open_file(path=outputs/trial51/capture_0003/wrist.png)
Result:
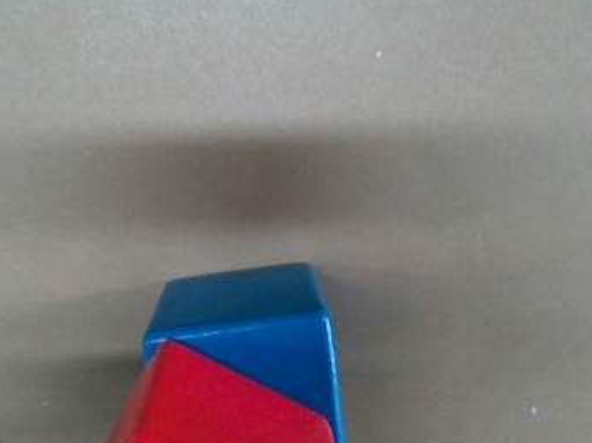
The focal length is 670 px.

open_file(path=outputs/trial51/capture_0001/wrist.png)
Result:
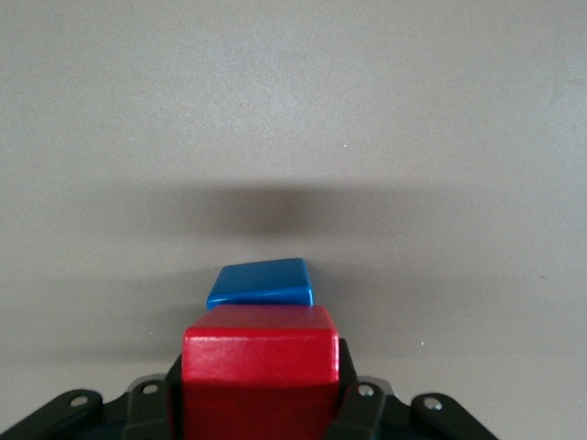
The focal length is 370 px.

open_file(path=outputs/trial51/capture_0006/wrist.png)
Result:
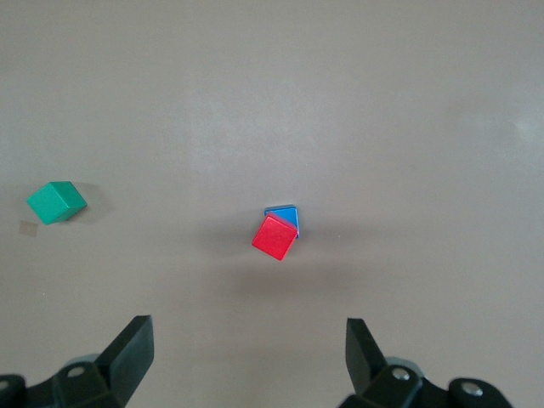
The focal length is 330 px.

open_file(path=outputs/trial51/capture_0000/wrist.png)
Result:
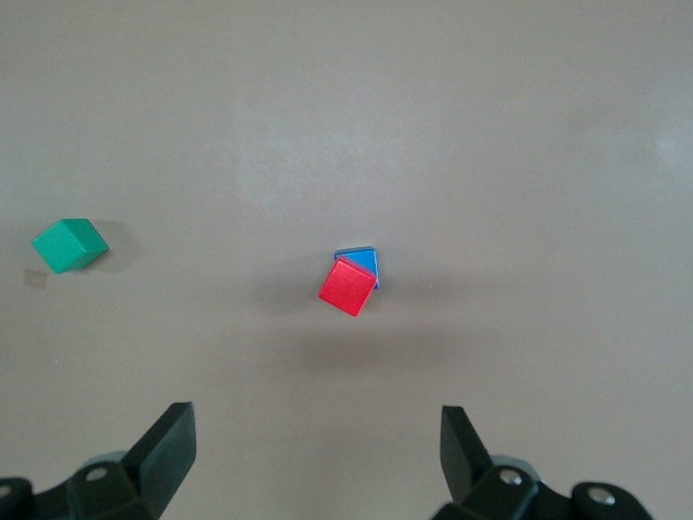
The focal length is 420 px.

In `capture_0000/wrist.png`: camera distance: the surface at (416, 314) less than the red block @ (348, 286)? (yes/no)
No
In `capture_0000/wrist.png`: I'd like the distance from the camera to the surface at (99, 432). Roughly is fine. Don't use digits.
Fifty-eight centimetres
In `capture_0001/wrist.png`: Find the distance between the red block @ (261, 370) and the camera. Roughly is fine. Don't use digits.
Twelve centimetres
